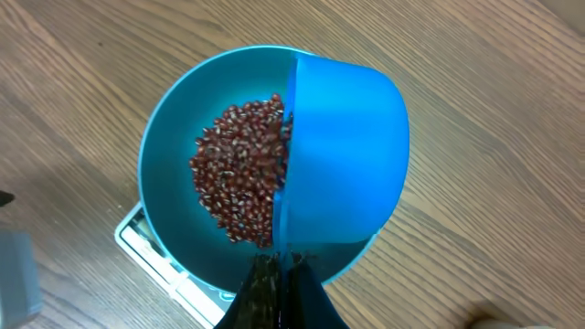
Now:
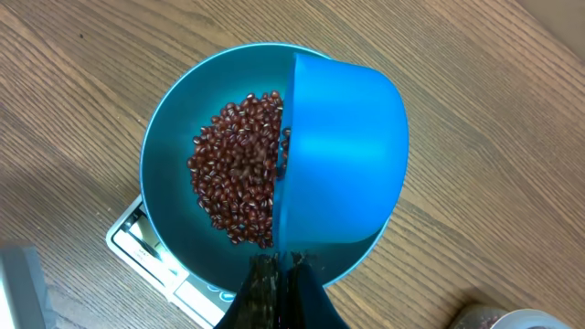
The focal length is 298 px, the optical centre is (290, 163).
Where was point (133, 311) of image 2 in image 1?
[139, 305]
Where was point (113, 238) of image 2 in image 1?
[121, 234]
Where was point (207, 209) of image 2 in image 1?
[208, 208]
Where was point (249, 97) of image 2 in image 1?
[251, 100]
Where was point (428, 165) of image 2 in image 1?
[437, 171]
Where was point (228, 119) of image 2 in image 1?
[229, 121]
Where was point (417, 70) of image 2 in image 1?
[427, 73]
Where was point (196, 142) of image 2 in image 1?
[198, 142]
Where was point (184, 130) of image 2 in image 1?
[185, 130]
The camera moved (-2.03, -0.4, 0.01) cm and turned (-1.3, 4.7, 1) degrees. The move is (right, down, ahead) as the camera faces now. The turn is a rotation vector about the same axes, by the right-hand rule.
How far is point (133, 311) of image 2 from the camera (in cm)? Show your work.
Same point in image 1: (139, 305)
Lens distortion: small
Without the rotation = (139, 305) rotated by (1.3, -4.7, -1) degrees = (111, 306)
Disparity in x = 111 - 133 = -22 px
Pixels from centre = 111 - 290 = -179 px
Depth = (focal length * move right - pixels from centre * move ahead) / disparity = (298 * (-2.03) - (-179) * 0.01) / (-22) = (-604.94 - (-1.79)) / (-22) = -603.15 / (-22) = 27.4 cm
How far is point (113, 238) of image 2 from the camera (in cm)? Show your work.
Same point in image 1: (121, 234)
Lens distortion: small
Without the rotation = (121, 234) rotated by (1.3, -4.7, -1) degrees = (89, 234)
Disparity in x = 89 - 113 = -24 px
Pixels from centre = 89 - 290 = -201 px
Depth = (focal length * move right - pixels from centre * move ahead) / disparity = (298 * (-2.03) - (-201) * 0.01) / (-24) = (-604.94 - (-2.01)) / (-24) = -602.93 / (-24) = 25.1 cm
